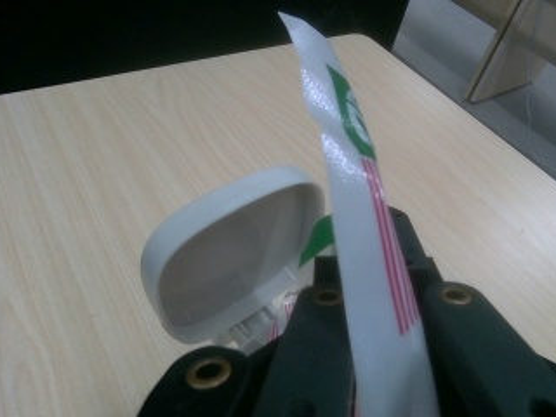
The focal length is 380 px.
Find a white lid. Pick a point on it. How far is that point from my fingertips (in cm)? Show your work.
Where the fingertips would meet: pixel (363, 230), depth ≈ 11.2 cm
White lid: pixel (225, 247), depth ≈ 13.2 cm
Forward = object depth - fingertip depth = 13.2 - 11.2 = 2.0 cm
Right of the fingertips ≈ -4.7 cm
Down from the fingertips ≈ 0.7 cm
Distance = √(forward² + right² + down²) = √(2.0² + (-4.7)² + 0.7²) = 5.2 cm
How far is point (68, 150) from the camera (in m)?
0.348
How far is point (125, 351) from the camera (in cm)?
25.1
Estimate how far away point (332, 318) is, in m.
0.069
